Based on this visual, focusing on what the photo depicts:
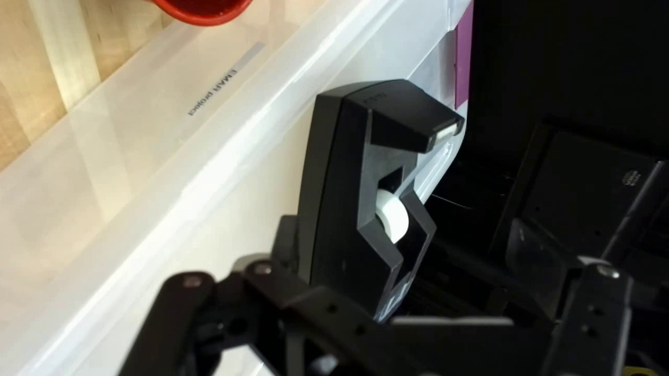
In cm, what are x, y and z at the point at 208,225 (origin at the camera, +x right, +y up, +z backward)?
(-6.2, -1.8, -18.7)

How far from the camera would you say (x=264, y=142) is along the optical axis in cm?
18.7

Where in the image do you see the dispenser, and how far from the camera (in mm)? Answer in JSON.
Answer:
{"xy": [336, 209], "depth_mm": 212}

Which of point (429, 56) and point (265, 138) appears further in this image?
point (429, 56)

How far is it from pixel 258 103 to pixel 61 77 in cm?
16.1

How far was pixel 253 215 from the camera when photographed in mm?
214

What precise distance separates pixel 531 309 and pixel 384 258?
64.2 cm

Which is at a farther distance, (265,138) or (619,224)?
(619,224)

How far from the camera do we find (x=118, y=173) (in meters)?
0.30

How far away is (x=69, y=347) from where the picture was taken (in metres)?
0.15

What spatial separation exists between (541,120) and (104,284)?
2.189 ft

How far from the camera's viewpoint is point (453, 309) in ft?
2.77

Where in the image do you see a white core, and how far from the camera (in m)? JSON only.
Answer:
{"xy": [393, 217], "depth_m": 0.226}

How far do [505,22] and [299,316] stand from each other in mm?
662

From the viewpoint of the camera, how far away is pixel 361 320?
0.09 metres

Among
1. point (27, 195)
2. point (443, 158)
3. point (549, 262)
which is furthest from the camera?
point (443, 158)

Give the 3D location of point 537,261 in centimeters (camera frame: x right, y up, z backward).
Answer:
(7.3, -2.7, -13.8)

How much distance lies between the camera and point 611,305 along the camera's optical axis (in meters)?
0.09

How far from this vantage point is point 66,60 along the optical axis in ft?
0.81
